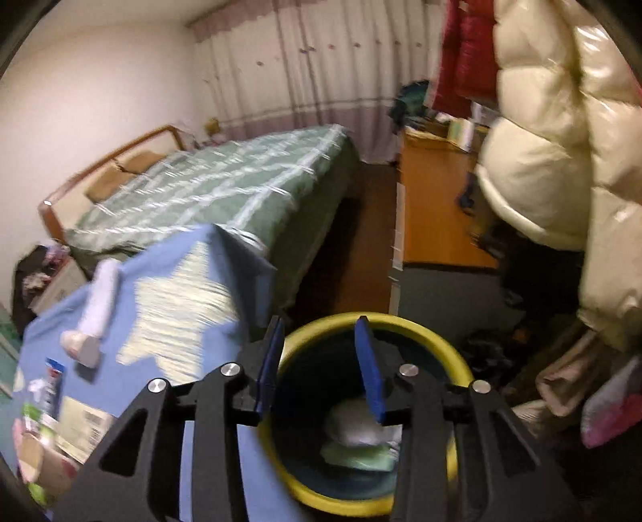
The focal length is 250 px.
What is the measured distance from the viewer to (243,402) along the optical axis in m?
0.06

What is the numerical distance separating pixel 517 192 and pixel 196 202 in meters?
1.18

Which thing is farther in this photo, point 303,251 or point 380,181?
point 380,181

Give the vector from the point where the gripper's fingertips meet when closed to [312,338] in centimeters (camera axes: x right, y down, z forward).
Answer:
(-0.9, 5.4, 15.6)

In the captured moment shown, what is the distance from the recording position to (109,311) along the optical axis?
0.931 feet

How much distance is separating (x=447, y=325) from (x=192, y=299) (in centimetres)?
64.1

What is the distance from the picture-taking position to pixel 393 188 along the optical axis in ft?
7.11

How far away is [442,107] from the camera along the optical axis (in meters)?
0.39

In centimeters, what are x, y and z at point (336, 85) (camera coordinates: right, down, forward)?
(19.1, -193.5, 218.2)

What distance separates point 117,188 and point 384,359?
2447 millimetres

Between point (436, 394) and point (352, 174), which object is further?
point (352, 174)

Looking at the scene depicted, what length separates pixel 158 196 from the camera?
1.33 meters

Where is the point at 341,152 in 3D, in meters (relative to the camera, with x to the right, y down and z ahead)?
(0.154, -0.761, 1.587)

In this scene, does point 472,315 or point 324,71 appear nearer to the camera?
point 472,315

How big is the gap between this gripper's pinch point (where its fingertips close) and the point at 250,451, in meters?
0.13

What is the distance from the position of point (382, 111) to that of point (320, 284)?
2.05 metres

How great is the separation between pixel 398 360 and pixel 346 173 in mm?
1774

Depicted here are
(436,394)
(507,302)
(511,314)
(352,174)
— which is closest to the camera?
(436,394)

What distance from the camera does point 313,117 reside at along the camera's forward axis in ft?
8.18

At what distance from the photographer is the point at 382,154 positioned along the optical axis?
2533 millimetres

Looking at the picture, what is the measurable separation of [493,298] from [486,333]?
0.15m

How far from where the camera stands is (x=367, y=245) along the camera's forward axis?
1.59 meters

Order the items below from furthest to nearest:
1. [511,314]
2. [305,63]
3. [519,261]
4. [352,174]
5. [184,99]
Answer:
[184,99] → [305,63] → [352,174] → [511,314] → [519,261]

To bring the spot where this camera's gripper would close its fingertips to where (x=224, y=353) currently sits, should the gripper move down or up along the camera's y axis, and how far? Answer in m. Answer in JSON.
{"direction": "down", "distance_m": 0.055}

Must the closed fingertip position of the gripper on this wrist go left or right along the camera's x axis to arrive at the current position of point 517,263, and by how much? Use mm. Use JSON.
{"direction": "right", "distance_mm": 282}

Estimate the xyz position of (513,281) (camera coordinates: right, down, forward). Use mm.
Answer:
(294, 29, 287)

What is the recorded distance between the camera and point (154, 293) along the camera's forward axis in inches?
12.11
